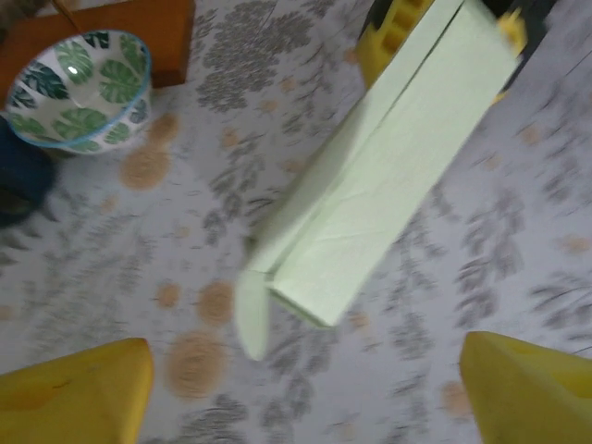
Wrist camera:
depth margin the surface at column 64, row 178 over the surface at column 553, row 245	8.6 centimetres.
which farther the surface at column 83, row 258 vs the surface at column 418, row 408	The surface at column 83, row 258.
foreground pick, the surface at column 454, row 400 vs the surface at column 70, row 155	The surface at column 454, row 400.
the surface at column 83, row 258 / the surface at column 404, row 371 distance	25.0 centimetres.
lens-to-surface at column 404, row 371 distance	21.5 centimetres.
